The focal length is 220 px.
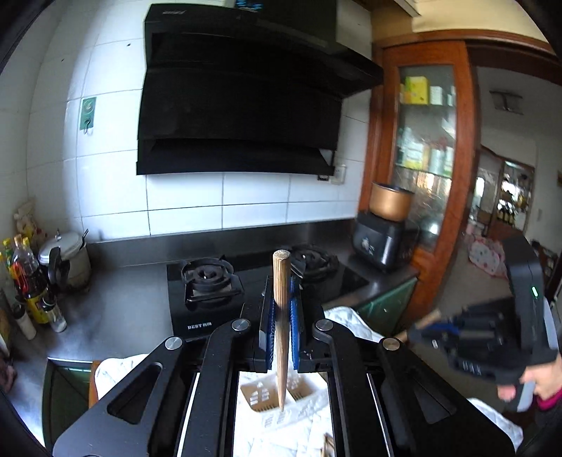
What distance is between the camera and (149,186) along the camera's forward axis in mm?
735

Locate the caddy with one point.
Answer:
(260, 397)

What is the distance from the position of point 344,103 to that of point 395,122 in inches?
12.57

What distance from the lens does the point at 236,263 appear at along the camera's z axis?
2.970 ft

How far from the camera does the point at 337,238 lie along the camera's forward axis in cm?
127.8

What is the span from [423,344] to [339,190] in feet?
3.642

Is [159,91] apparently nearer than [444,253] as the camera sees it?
Yes

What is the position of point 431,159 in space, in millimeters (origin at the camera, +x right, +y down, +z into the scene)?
(788, -361, 915)

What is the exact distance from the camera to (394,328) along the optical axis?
1.073 m

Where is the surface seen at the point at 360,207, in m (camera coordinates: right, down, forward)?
(0.492, -0.126, 1.323)

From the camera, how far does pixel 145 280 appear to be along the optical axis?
690 millimetres

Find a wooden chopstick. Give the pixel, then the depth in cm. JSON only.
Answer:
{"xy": [281, 316], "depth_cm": 9.9}

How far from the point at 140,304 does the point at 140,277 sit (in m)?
0.173

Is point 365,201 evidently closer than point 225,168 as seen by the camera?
No

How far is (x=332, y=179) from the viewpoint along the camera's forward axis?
3.804ft

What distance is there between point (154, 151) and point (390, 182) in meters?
1.209

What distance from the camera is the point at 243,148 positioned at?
0.817 meters

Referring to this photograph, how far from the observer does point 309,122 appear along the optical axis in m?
0.879
